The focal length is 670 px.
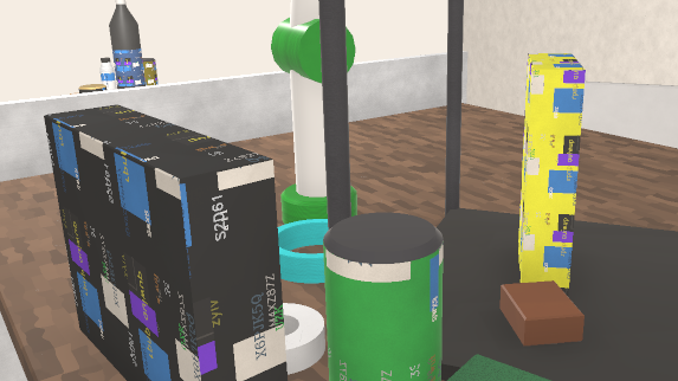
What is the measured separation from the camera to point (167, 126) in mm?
428

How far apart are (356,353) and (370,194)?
45.5cm

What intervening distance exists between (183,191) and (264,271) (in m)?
0.068

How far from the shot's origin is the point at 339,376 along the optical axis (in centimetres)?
37.5

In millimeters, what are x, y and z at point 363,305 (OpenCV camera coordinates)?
(13, 60, 349)

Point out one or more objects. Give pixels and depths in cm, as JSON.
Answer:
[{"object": "can", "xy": [383, 324], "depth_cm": 35.0}, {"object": "box", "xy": [176, 271], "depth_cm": 34.4}]

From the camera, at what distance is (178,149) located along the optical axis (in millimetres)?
370

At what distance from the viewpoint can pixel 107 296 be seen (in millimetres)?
450

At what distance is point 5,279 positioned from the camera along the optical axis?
618 millimetres

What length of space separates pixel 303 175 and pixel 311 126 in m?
0.054

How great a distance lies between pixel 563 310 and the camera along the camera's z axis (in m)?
0.453

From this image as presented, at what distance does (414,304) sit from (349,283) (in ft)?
0.118

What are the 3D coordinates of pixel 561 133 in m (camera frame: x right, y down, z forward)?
(0.161, -0.042, 0.478)

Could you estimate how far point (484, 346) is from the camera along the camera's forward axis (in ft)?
1.492

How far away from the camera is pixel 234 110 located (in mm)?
1065
